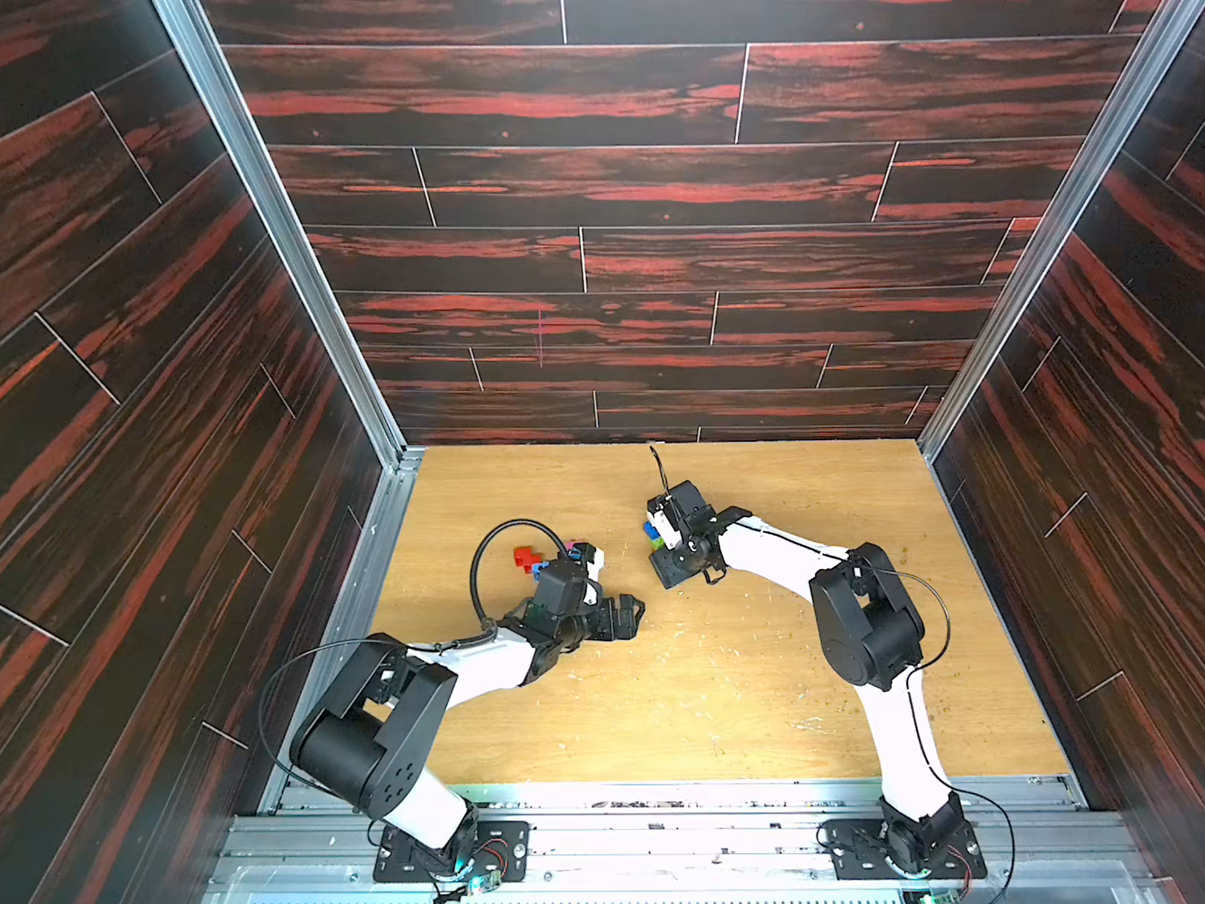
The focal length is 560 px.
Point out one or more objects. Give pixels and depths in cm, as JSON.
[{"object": "small red lego brick", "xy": [522, 554], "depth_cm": 104.5}, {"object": "aluminium front rail frame", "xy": [597, 846], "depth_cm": 76.5}]
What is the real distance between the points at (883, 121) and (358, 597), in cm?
112.5
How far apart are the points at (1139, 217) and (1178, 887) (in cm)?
86.4
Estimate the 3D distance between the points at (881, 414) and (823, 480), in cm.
18.8
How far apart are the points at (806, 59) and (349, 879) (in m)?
1.20
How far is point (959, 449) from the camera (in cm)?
115.7
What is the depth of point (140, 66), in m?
0.64
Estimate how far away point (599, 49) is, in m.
0.69
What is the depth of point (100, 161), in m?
0.58
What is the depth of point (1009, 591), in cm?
99.7
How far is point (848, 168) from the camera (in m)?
0.81
